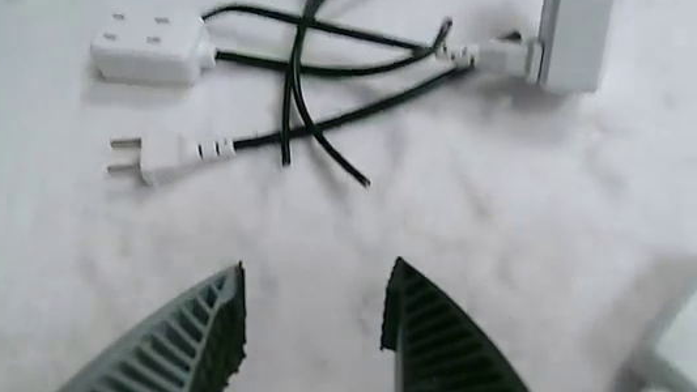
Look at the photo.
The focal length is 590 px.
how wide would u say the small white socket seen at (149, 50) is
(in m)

0.030 m

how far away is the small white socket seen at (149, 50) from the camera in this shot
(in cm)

25.9 cm

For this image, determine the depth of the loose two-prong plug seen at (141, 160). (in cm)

23.7 cm

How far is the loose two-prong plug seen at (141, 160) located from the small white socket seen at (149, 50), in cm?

5.3 cm

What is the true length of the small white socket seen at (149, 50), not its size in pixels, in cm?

5.5 cm

